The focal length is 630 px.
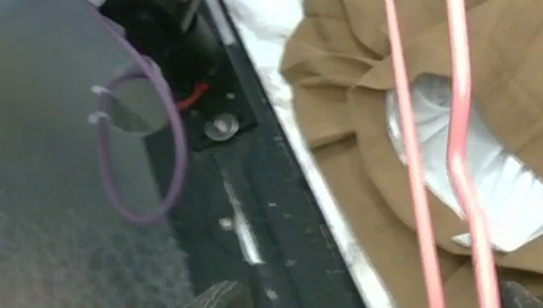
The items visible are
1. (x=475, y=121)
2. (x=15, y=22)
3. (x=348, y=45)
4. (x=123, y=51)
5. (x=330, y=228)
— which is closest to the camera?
(x=475, y=121)

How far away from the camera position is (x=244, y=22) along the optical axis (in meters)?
0.70

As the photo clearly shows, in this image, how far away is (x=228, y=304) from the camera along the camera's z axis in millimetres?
126

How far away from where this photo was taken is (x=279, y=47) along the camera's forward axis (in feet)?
2.18

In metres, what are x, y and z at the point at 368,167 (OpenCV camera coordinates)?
(0.078, 0.010, 0.506)

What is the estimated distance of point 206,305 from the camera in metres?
0.13

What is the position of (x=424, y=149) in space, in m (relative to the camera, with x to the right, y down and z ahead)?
(0.126, -0.004, 0.512)

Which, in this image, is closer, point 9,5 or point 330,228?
point 330,228

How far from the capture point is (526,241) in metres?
0.45

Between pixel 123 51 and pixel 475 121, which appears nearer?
pixel 475 121

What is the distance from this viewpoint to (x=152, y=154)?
650 millimetres

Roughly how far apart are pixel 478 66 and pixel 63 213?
41.9 cm

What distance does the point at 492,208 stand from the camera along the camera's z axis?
47.5cm

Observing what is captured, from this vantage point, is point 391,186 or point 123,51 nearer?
point 391,186

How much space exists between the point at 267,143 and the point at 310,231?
4.04 inches

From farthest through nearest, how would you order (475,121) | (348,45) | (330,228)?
(348,45) > (330,228) > (475,121)

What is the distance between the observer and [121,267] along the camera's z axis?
598mm

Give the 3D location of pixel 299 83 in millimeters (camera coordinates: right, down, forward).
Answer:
(29, -66, 616)

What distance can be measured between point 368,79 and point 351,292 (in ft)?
0.57

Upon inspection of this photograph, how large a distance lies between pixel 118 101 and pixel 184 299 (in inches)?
9.40

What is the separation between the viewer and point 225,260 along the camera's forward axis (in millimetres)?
563

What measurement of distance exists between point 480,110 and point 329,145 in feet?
0.52

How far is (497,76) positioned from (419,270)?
0.534ft
